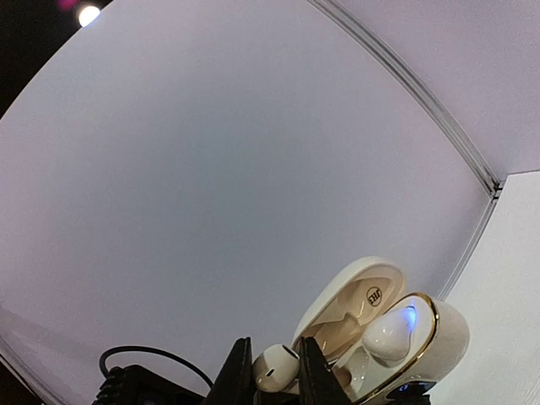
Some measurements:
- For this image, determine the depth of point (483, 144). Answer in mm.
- Close to 529 mm.
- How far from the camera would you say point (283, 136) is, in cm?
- I'd estimate 50.6 cm.
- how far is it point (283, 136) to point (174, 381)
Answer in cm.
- Around 50.3 cm, point to point.
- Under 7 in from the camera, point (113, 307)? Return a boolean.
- false
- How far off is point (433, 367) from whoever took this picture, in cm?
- Roughly 6.1 cm.
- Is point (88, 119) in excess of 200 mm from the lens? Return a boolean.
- true
